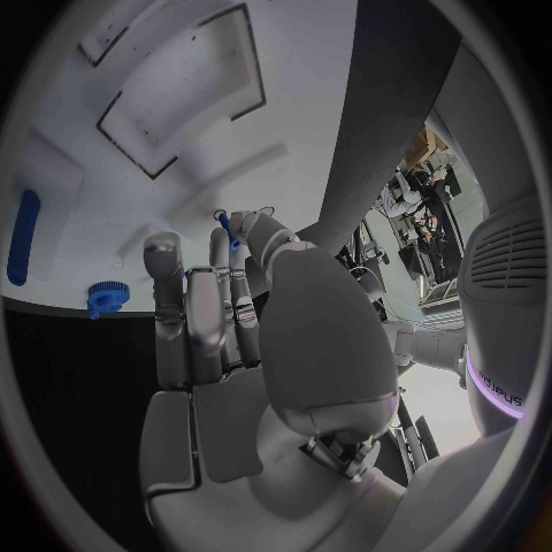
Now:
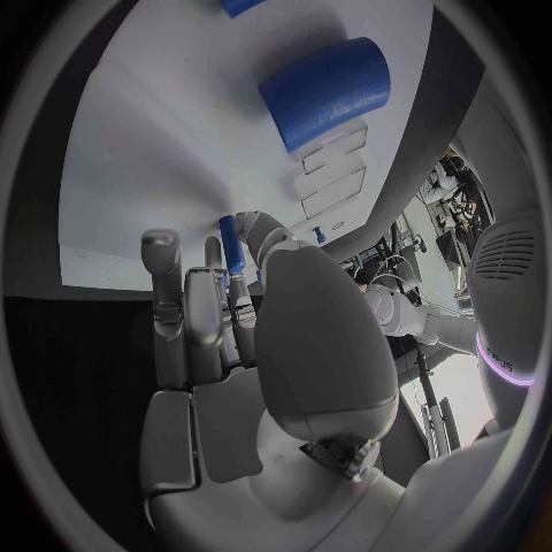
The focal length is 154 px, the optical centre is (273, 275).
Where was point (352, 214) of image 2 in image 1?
[289, 197]
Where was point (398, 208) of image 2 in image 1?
[362, 204]
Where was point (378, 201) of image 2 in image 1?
[334, 185]
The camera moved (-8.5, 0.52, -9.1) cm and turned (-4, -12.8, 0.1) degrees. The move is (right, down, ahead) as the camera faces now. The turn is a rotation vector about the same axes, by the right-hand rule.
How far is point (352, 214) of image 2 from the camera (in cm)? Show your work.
Match in image 1: (289, 197)
Lens distortion: too large to triangulate
Estimated depth ≈ 23.8 cm
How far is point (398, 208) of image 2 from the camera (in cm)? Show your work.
Match in image 1: (362, 204)
Lens distortion: too large to triangulate
Estimated depth ≈ 31.5 cm
